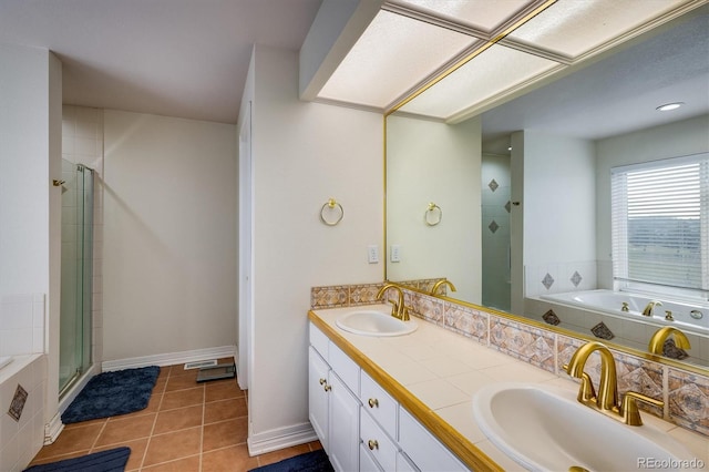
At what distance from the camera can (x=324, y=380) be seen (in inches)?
67.4

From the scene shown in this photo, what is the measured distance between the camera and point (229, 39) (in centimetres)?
188

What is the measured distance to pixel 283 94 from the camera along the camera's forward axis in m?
1.94

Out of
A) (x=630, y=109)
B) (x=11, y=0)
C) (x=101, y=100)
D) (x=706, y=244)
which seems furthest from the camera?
(x=101, y=100)

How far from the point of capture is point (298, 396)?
2012 millimetres

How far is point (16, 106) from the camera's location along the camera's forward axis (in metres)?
1.96

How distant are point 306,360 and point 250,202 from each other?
1060 mm

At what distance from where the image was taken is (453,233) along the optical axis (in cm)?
172

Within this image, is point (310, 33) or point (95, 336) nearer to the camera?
point (310, 33)

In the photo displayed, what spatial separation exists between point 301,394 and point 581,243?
173 cm

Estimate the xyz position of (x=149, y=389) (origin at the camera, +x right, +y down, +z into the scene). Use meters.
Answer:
(-1.70, 1.27, 2.67)

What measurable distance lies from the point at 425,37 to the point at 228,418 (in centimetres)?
263

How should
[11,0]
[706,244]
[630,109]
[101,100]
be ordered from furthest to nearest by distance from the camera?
1. [101,100]
2. [11,0]
3. [630,109]
4. [706,244]

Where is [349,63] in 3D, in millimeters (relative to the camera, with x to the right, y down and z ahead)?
(-25, -878, 1646)

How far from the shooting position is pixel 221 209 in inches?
134

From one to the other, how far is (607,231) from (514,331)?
49 cm

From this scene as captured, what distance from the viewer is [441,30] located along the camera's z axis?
135cm

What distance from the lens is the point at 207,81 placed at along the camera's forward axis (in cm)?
243

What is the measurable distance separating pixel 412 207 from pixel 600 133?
3.55 ft

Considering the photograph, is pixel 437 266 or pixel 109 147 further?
pixel 109 147

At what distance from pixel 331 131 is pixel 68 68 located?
1921mm

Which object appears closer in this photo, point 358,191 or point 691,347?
point 691,347

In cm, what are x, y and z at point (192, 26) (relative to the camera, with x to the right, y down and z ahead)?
(-89, -115, 177)
